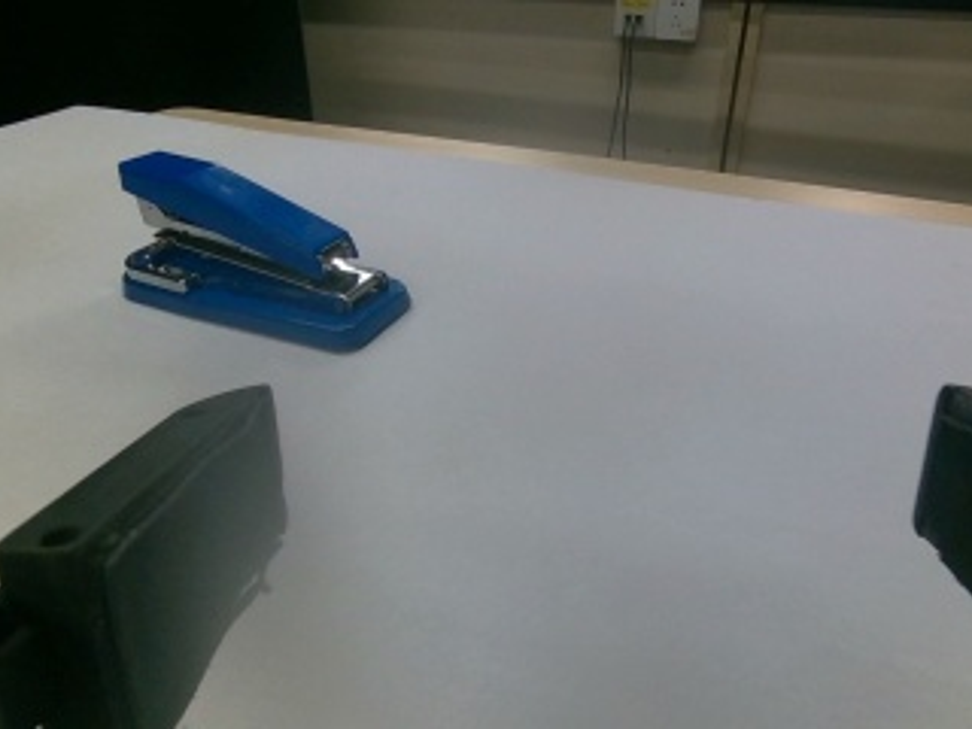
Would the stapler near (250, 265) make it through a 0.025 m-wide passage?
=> no
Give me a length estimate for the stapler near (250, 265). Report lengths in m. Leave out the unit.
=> 0.121
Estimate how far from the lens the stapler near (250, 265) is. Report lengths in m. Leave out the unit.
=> 0.280
